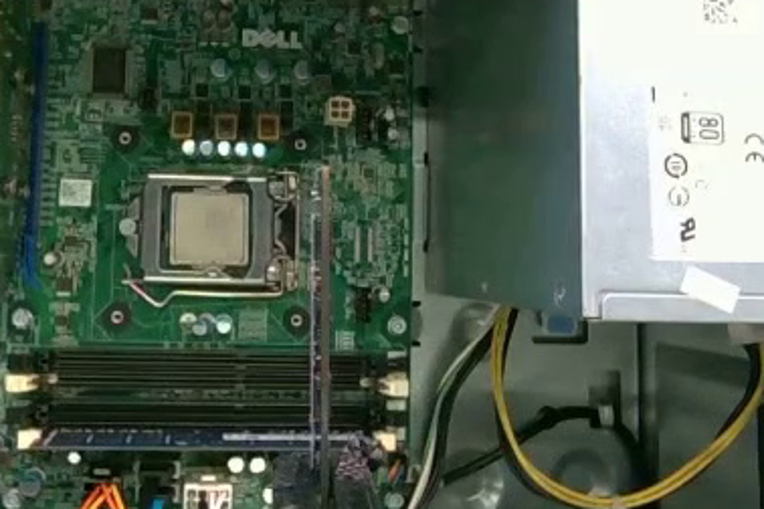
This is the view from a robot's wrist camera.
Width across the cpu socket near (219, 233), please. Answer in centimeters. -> 4.6
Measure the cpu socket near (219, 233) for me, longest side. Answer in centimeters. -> 6.7
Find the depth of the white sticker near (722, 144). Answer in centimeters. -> 21.2
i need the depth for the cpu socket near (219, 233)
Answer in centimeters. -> 33.4
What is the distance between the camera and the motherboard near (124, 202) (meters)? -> 0.338
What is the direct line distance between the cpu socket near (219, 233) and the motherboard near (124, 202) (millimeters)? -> 42
